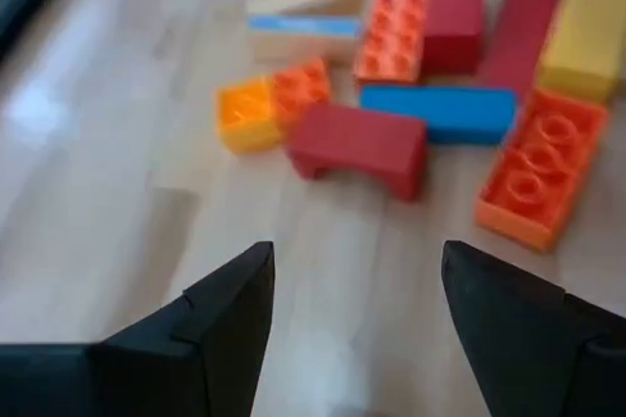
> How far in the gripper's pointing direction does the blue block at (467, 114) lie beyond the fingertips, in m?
approx. 0.102 m
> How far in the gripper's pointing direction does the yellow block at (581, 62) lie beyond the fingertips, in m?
approx. 0.092 m
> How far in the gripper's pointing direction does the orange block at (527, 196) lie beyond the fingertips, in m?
approx. 0.063 m
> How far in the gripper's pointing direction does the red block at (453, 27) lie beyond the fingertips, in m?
approx. 0.126 m
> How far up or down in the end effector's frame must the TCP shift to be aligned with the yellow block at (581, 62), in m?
up by 0.046 m
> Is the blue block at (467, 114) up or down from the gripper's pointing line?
up
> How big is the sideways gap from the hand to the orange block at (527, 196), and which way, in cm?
right by 7.5 cm
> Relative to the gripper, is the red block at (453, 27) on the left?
no
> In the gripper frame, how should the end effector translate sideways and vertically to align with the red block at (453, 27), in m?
right by 0.057 m / up by 0.061 m
